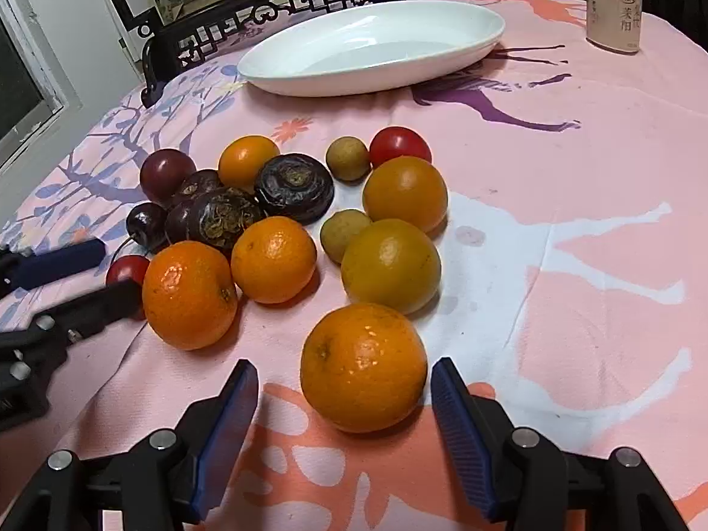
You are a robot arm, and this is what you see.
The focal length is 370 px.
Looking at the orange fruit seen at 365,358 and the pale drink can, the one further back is the pale drink can.
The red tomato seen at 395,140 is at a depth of 18.2 centimetres.
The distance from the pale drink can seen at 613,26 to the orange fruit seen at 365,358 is 40.8 centimetres.
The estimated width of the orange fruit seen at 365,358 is 3.8 centimetres.
